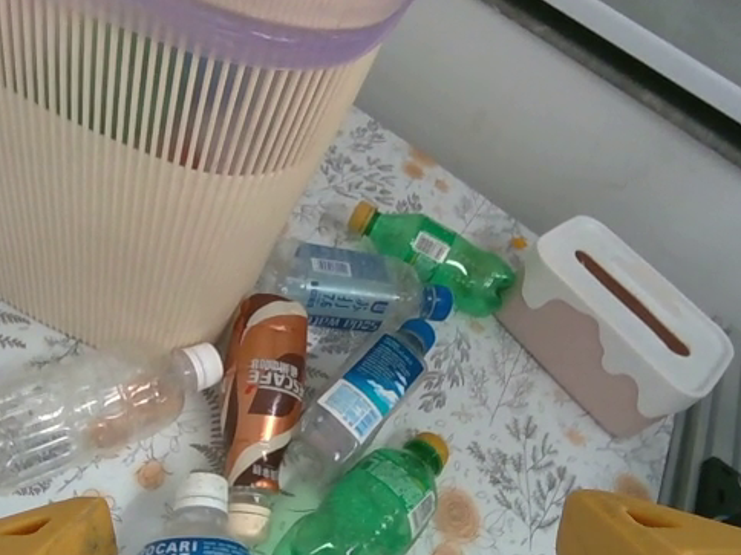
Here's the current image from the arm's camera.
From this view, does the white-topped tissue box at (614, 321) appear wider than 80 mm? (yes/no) yes
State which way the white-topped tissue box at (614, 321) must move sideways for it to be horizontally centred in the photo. left
